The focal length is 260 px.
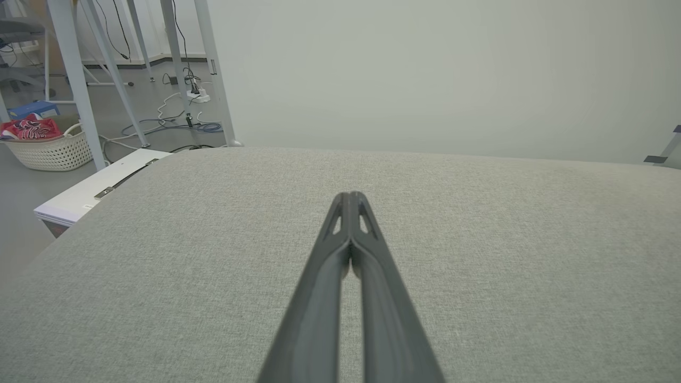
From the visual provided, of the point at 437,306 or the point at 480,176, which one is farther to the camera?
the point at 480,176

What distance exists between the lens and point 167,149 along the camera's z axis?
1.235m

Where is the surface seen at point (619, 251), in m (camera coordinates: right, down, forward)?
(0.304, 0.076, 0.266)

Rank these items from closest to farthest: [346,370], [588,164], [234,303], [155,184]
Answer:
1. [346,370]
2. [234,303]
3. [155,184]
4. [588,164]

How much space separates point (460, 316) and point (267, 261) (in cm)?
17.8

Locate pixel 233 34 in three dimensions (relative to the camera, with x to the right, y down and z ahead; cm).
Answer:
(-24.1, -33.5, 57.8)

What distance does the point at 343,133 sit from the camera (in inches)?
27.51

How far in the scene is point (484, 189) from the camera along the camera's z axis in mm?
357

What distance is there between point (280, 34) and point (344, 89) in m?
0.185

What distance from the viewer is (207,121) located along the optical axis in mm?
1539

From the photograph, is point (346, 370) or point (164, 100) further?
point (164, 100)

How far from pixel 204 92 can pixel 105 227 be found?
186.6 centimetres

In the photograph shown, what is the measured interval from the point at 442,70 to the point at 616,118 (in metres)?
0.468

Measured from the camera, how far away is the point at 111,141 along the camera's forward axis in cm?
127.4

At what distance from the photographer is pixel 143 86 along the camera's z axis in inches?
82.06

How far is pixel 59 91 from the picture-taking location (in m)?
1.841

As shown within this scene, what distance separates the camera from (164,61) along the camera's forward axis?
263.3 cm

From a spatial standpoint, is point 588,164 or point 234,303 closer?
point 234,303

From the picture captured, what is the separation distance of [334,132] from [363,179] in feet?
1.175

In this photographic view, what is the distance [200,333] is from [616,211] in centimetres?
49.7

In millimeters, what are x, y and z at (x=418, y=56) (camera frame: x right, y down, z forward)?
(174, -281, 572)

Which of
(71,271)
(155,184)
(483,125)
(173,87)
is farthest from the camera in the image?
(173,87)

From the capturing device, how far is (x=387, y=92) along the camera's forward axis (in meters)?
0.625
